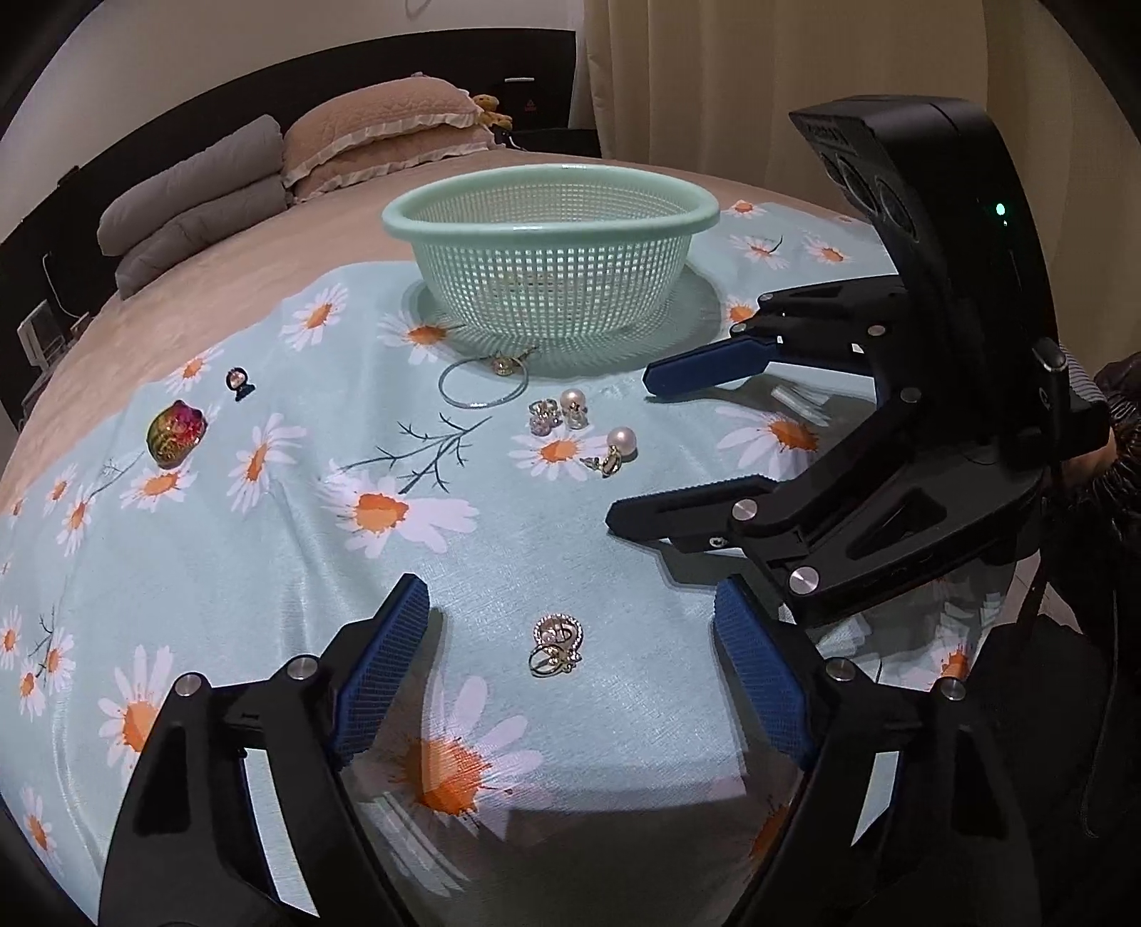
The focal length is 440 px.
For the small dark charm at pixel column 238, row 381 and the gold sparkly earring at pixel column 558, row 642 to be equally far from the camera by moving only the gold sparkly earring at pixel column 558, row 642, should the gold sparkly earring at pixel column 558, row 642 go away from the camera or toward the camera?
=> away from the camera
If I'm looking into the lens and want the gold charm at pixel column 505, row 366 moved next to the small dark charm at pixel column 238, row 381, do I move it to my right or left?
=> right
If a gradient fades the image to black at its top edge, which of the single pearl earring at pixel column 612, row 445 or the gold sparkly earring at pixel column 558, row 642 would be dimmed more?
=> the single pearl earring
If air were blown at the small dark charm at pixel column 238, row 381 from the photo's middle outward, which way would the small dark charm at pixel column 238, row 381 be pushed, right or left?
=> left
Cutting a taut straight cable from the camera to each object, which object, the gold sparkly earring at pixel column 558, row 642 or the single pearl earring at pixel column 612, row 445, gets the shorter cable?
=> the gold sparkly earring
